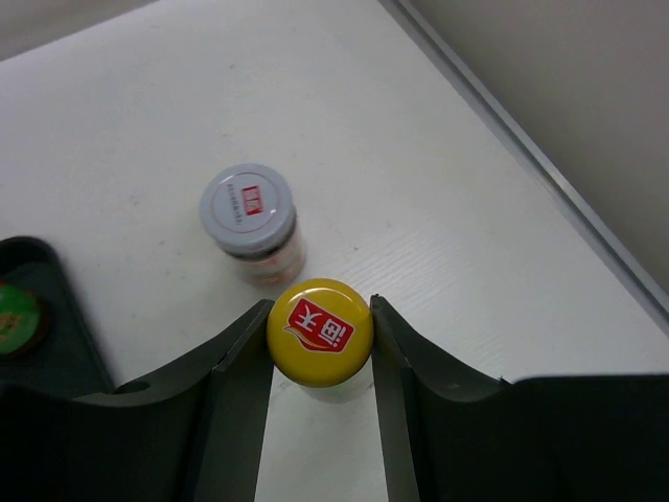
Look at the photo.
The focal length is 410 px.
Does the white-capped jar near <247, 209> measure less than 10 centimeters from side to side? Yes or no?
yes
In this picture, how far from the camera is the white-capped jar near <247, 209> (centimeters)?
26.8 centimeters
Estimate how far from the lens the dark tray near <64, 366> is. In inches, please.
12.9 inches
